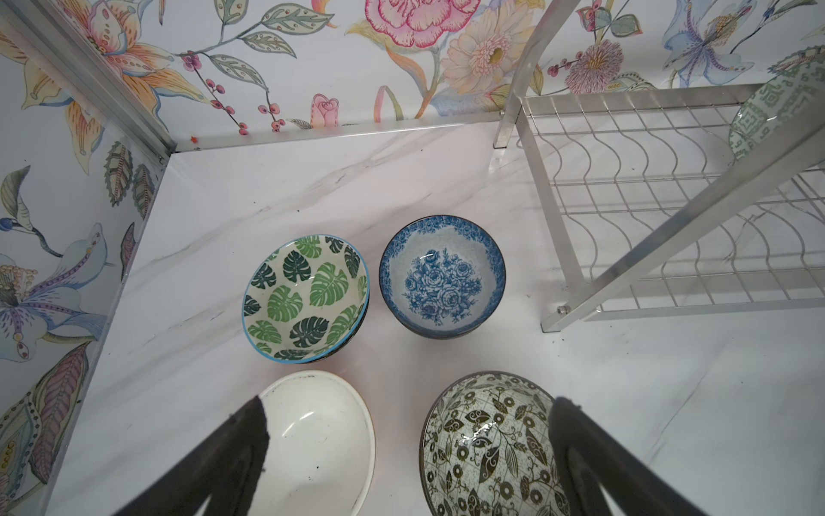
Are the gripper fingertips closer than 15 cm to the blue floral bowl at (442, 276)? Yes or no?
No.

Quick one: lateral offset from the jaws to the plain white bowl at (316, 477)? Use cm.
I'd say 8.4 cm to the left.

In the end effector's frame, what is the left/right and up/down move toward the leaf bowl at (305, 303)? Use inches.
The in-plane displacement from the gripper axis to the leaf bowl at (305, 303) amounts to 4.4 in to the left and 3.9 in down.

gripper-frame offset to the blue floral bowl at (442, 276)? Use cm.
Go 3.7 cm to the right, 7.7 cm down and 20.7 cm forward.

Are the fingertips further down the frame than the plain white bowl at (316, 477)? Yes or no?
No.

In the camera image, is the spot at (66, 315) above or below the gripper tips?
In the camera image, the spot at (66, 315) is above the gripper tips.

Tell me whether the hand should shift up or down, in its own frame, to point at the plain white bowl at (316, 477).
In the end effector's frame, the vertical direction toward the plain white bowl at (316, 477) is down.

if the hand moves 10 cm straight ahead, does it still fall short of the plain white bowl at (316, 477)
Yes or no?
No.

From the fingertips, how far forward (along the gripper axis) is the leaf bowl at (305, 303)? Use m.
0.192 m along the approach axis.

